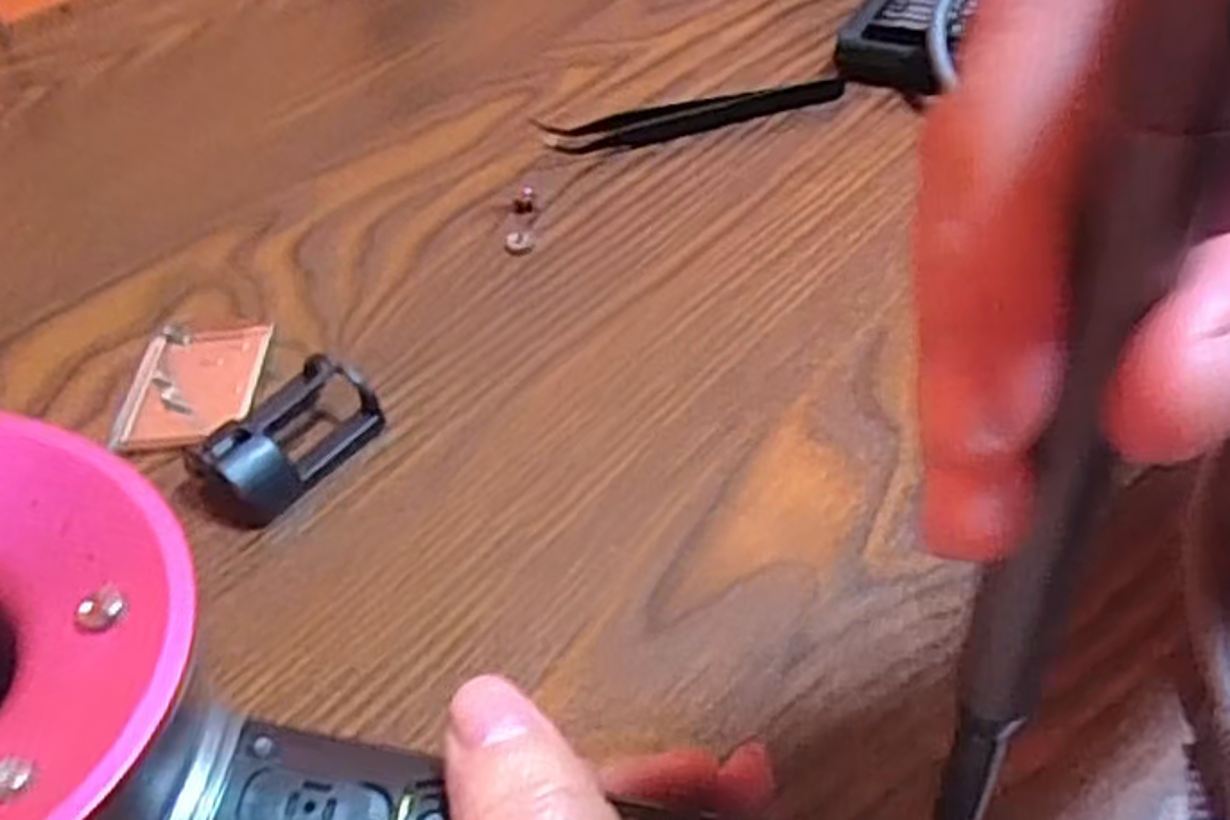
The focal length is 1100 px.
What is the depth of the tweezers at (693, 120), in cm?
40.3
